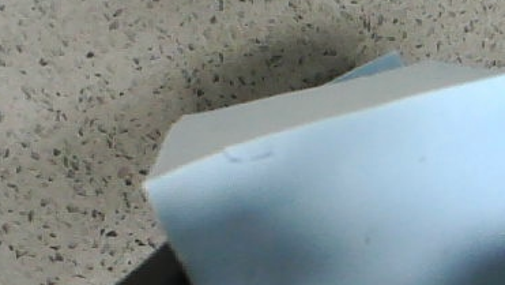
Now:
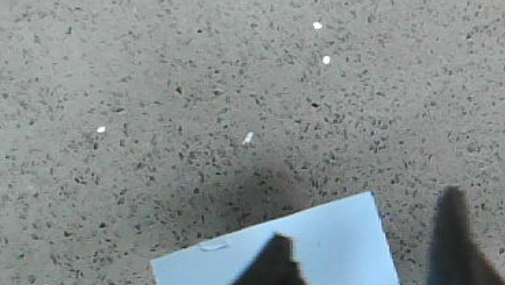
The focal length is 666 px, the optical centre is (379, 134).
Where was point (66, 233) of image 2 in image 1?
[42, 62]
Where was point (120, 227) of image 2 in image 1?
[113, 58]
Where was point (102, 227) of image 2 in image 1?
[90, 57]
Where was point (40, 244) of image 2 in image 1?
[8, 73]
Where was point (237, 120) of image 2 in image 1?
out of view
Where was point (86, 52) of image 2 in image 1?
out of view
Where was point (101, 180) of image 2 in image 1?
out of view
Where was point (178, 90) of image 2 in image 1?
out of view
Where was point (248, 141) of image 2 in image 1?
out of view
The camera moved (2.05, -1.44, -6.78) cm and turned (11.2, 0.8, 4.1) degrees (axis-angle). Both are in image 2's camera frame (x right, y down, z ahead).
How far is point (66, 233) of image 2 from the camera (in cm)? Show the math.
Match in image 1: (42, 62)
Lens distortion: small
Corrected for the turn = (42, 62) rotated by (-11.2, -0.8, -4.1) degrees = (30, 217)
Shift in x = 30 - 66 = -36 px
Pixels from centre = 30 - 379 = -349 px
Depth = (focal length * move right - pixels from centre * move ahead) / shift = (666 * 2.05 - (-349) * (-6.78)) / (-36) = (1365.3 - 2366.22) / (-36) = -1000.92 / (-36) = 27.8 cm
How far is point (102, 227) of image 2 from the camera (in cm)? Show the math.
Match in image 1: (90, 57)
Lens distortion: small
Corrected for the turn = (90, 57) rotated by (-11.2, -0.8, -4.1) degrees = (79, 209)
Shift in x = 79 - 102 = -23 px
Pixels from centre = 79 - 379 = -300 px
Depth = (focal length * move right - pixels from centre * move ahead) / shift = (666 * 2.05 - (-300) * (-6.78)) / (-23) = (1365.3 - 2034) / (-23) = -668.7 / (-23) = 29.1 cm
